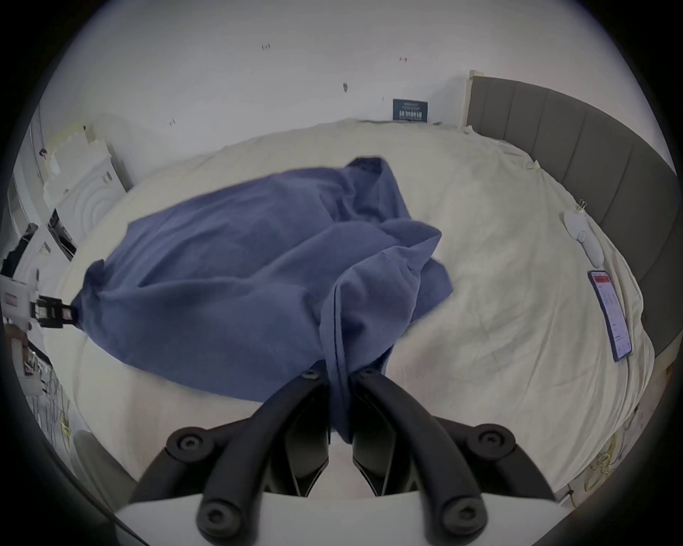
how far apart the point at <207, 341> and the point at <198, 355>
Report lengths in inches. 0.7 in.
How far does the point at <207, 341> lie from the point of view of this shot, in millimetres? 162 mm.
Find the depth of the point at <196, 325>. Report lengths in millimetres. 170 mm.
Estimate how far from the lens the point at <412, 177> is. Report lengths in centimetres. 31.3 cm.
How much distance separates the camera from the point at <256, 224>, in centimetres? 24.1 cm.
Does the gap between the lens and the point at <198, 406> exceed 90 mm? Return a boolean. True
